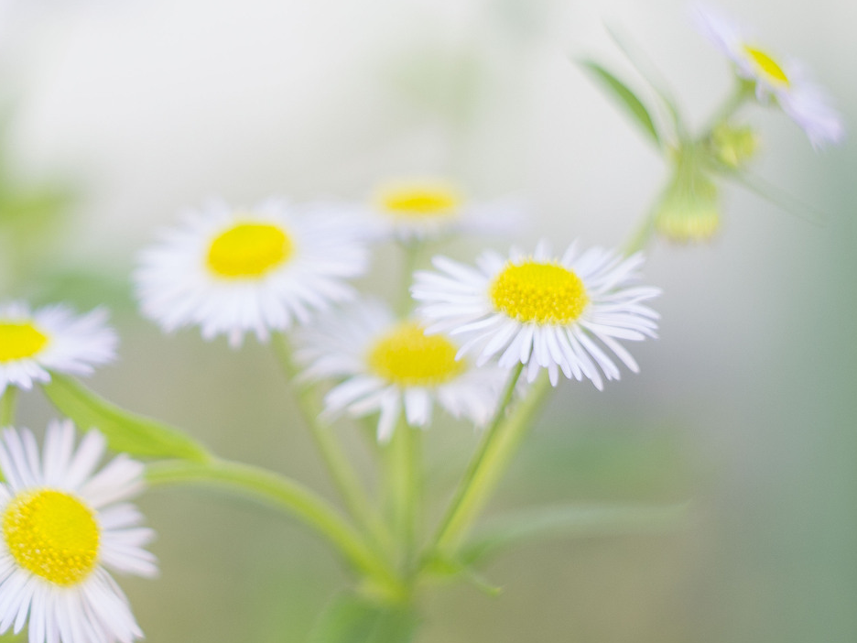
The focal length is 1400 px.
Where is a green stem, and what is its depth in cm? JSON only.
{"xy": [285, 501], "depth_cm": 11.6}
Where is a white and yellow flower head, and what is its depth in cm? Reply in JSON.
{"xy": [541, 310], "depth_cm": 10.6}
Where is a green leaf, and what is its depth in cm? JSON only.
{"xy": [565, 525], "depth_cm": 12.3}
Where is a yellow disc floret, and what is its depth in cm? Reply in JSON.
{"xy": [52, 535], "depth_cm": 10.1}
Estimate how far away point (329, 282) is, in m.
0.12
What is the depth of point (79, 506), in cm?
10.4
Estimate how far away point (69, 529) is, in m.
0.10
